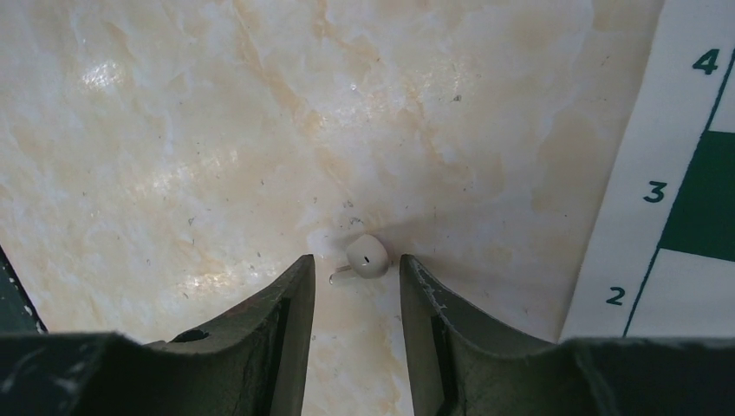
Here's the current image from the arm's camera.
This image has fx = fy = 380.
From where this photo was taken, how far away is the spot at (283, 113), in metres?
The camera is 0.150 metres from the spot at (283, 113).
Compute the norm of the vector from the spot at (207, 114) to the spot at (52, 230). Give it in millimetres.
Best guess: 151 millimetres.
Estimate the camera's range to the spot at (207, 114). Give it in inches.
Its depth is about 6.4 inches.
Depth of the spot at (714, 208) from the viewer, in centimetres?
The camera is 10.9 centimetres from the spot at (714, 208).
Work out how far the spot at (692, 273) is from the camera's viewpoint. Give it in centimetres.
It's roughly 11.6 centimetres from the lens.
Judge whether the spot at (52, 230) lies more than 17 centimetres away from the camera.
Yep
